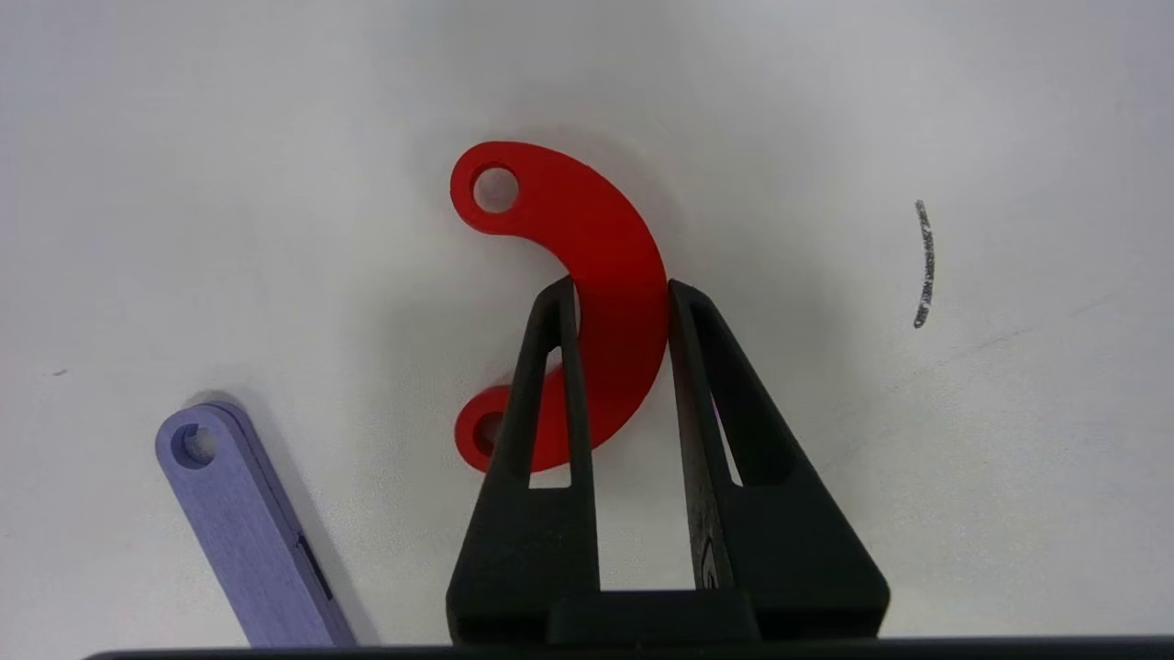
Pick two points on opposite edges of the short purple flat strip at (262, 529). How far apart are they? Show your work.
True span ≈ 2.1 cm
Edges: (206, 557), (295, 514)
Apparent span = sqrt((295 - 206)^2 + (557 - 514)^2) = 99 px
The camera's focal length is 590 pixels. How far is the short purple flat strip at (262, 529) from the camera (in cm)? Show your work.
Distance from the camera = focal length * true span / apparent span = 590 * 2.1 / 99 = 12.5 cm
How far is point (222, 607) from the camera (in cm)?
13.7
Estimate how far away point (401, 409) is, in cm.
13.3
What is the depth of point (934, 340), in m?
0.127
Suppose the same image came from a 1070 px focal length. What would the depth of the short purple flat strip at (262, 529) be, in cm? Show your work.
Distance from the camera = focal length * true span / apparent span = 1070 * 2.1 / 99 = 22.7 cm
